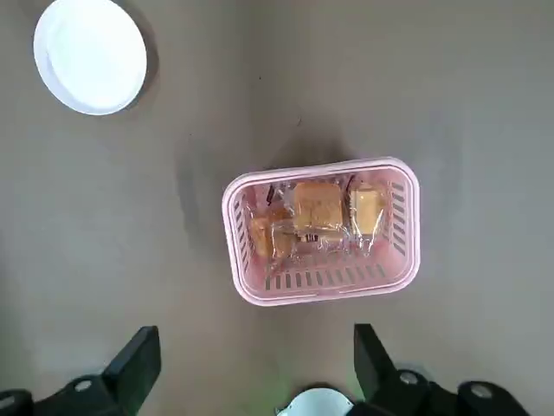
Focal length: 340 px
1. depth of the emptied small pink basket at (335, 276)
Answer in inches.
About 21.0 in
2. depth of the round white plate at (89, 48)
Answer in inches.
About 21.9 in
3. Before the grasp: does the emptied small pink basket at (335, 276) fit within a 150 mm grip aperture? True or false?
False
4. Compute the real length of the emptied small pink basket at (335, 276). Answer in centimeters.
About 27.4 cm
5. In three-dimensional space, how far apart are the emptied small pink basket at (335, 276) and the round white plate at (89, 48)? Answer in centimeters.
About 55.5 cm
